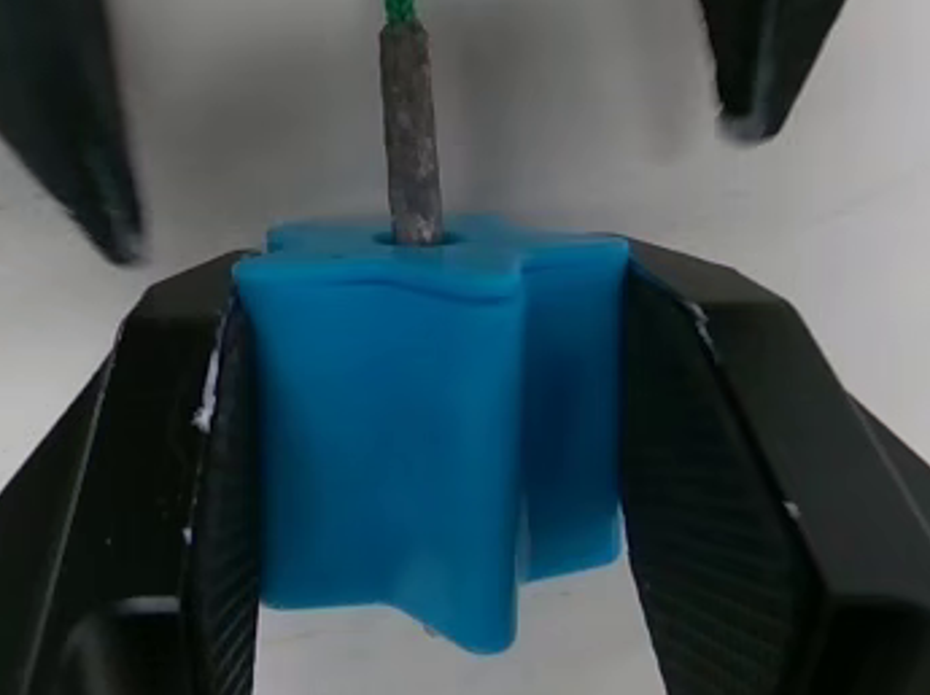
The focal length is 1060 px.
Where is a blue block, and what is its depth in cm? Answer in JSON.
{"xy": [438, 383], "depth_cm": 7.9}
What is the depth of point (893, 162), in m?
0.107
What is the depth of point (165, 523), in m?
0.062
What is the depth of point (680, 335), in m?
0.073
